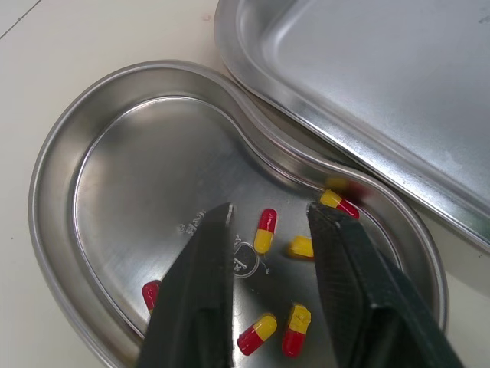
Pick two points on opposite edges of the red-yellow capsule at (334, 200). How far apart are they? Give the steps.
Real span ≈ 1.7 cm
Edge pixels: (322, 194), (358, 213)
Span in the image = √((358 − 322)² + (213 − 194)²) = 41 px
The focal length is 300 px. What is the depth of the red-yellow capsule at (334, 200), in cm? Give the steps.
Distance = focal length × real span / span in the image = 300 × 1.7 / 41 = 12.4 cm
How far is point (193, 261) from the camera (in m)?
0.069
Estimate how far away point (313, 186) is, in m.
0.140
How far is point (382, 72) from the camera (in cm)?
15.8
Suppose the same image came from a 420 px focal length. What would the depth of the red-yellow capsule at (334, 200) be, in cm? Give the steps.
Distance = focal length × real span / span in the image = 420 × 1.7 / 41 = 17.4 cm
